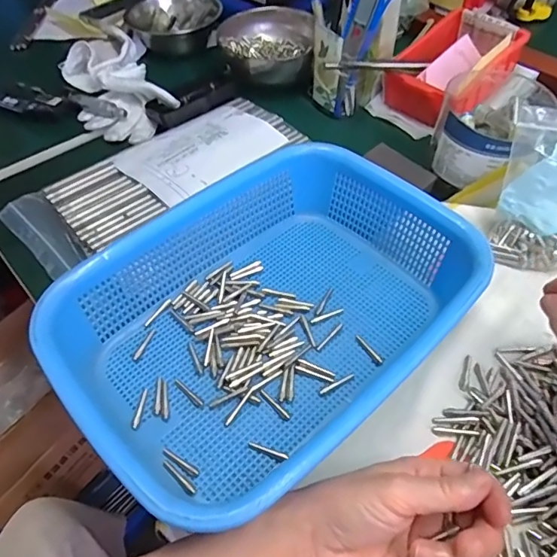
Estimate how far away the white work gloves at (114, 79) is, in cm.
60.2
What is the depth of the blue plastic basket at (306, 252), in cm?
35.8
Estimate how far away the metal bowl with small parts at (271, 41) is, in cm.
61.2
